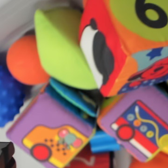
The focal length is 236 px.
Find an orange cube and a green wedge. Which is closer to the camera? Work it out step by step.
Orange cube: at (138, 30), depth: about 18.1 cm
Green wedge: at (59, 46), depth: about 24.2 cm
Comparison: 18.1 < 24.2
Closer to the camera: orange cube
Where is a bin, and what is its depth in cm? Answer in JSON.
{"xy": [1, 2], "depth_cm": 20.0}
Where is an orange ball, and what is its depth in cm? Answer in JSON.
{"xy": [24, 60], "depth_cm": 27.1}
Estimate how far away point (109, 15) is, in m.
0.183
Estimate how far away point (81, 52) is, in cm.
24.6
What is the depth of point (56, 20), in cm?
24.7
